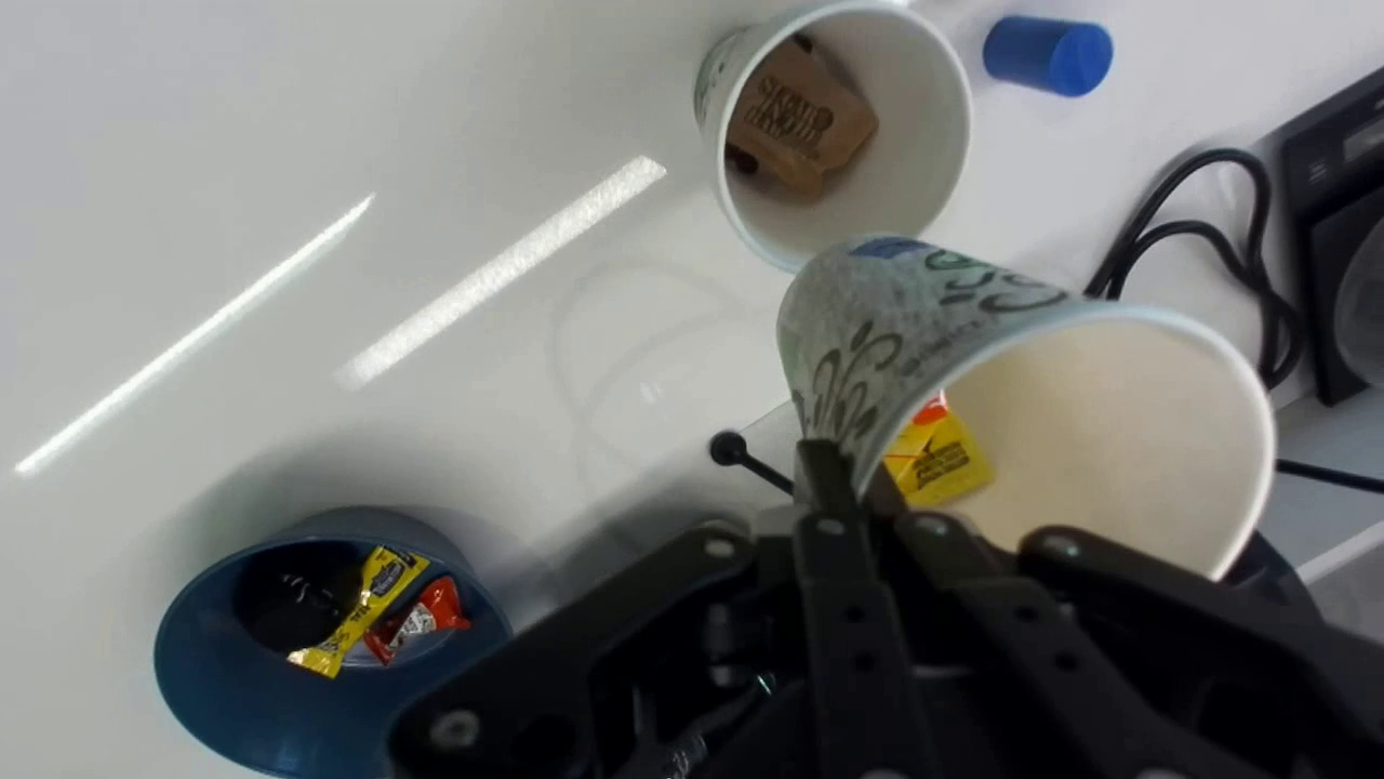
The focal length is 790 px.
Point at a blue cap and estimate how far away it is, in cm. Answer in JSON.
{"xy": [1050, 55], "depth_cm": 33.5}
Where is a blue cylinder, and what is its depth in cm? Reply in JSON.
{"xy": [285, 721], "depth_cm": 45.4}
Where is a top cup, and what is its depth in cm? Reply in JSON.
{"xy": [887, 196], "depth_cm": 30.0}
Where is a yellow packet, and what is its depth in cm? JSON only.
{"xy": [391, 569], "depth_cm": 45.2}
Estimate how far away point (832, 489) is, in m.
0.143
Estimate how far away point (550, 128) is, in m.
0.369
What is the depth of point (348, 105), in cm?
35.1
